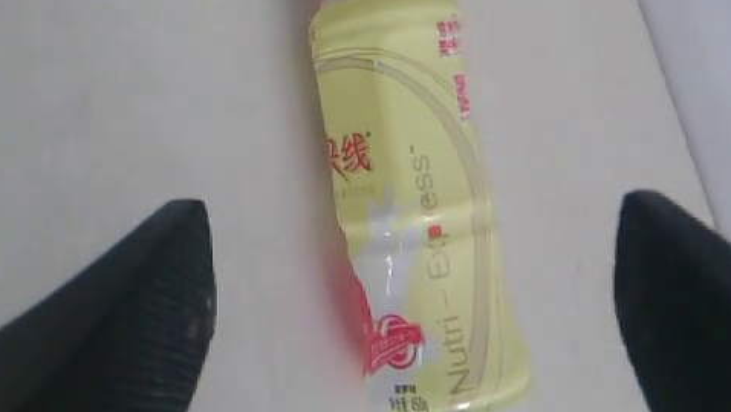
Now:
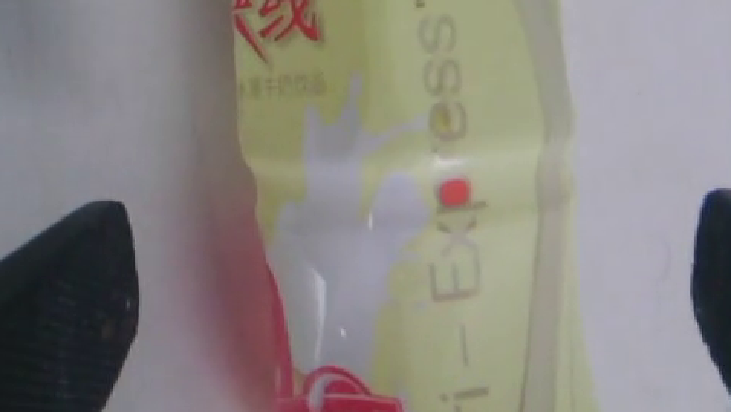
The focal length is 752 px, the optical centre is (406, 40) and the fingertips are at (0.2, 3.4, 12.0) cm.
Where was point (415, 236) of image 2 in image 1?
[419, 251]
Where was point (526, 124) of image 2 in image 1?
[464, 197]
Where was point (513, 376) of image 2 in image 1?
[468, 309]
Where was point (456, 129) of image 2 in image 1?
[432, 203]
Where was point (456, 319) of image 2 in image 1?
[441, 286]
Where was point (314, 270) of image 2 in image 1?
[377, 271]
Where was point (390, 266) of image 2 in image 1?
[410, 265]
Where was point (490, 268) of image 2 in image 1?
[453, 263]
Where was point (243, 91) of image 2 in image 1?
[338, 195]
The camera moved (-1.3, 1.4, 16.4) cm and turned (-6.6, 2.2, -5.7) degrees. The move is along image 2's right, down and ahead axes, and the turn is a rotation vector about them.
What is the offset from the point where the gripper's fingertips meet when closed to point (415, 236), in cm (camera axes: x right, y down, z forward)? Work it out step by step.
Match in image 1: (419, 251)
Lens distortion: small
Corrected for the turn = (419, 251) rotated by (6.6, -2.2, 5.7) degrees = (374, 159)
Disparity in y = 159 - 236 = -77 px
Pixels from centre = 159 - 40 = 119 px
Depth = (focal length × move down - pixels from centre × move ahead) / disparity = (752 × 1.4 - 119 × 16.4) / (-77) = (1052.8 - 1951.6) / (-77) = -898.8 / (-77) = 11.7 cm
Right of the camera = (x - centre x) × depth / focal length = (415 - 406) × 11.7 / 752 = 0.1 cm
Down from the camera = (y - centre y) × depth / focal length = (236 - 40) × 11.7 / 752 = 3.0 cm
Offset = (right, down, depth) - fingertips = (0.1, 3.0, 11.7) - (0.2, 3.4, 12.0) = (-0.1, -0.4, -0.3) cm
Between the fingers? yes
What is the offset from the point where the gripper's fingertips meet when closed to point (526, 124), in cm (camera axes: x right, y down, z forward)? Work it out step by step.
Match in image 1: (464, 197)
Lens distortion: small
Corrected for the turn = (464, 197) rotated by (6.6, -2.2, 5.7) degrees = (423, 112)
Disparity in x = 423 - 526 = -103 px
Pixels from centre = 423 - 406 = 17 px
Depth = (focal length × move right - pixels from centre × move ahead) / disparity = (752 × (-1.3) - 17 × 16.4) / (-103) = (-977.6 - 278.8) / (-103) = -1256.4 / (-103) = 12.2 cm
Right of the camera = (x - centre x) × depth / focal length = (526 - 406) × 12.2 / 752 = 1.9 cm
Down from the camera = (y - centre y) × depth / focal length = (124 - 40) × 12.2 / 752 = 1.4 cm
Offset = (right, down, depth) - fingertips = (1.9, 1.4, 12.2) - (0.2, 3.4, 12.0) = (1.7, -2.0, 0.2) cm
Between the fingers? no
